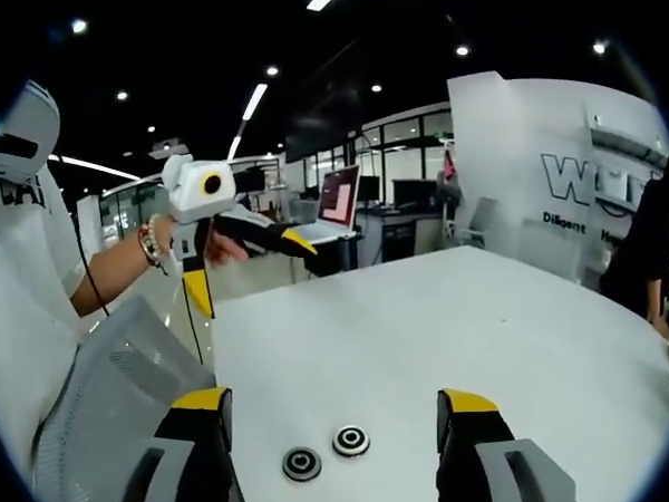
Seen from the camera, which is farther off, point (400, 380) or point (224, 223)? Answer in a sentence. Seen from the camera, of point (400, 380) and point (224, 223) the further one is point (400, 380).
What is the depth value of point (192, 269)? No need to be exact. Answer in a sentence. The camera is separated from point (192, 269) by 21 cm.
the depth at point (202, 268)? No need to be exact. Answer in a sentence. The image puts point (202, 268) at a depth of 21 cm.
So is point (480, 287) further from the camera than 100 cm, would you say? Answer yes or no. No
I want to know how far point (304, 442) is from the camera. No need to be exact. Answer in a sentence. Relative to the camera, point (304, 442) sits at a depth of 21 cm.
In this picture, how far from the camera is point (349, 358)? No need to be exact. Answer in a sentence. Along the camera's viewing axis, point (349, 358) is 37 cm out.
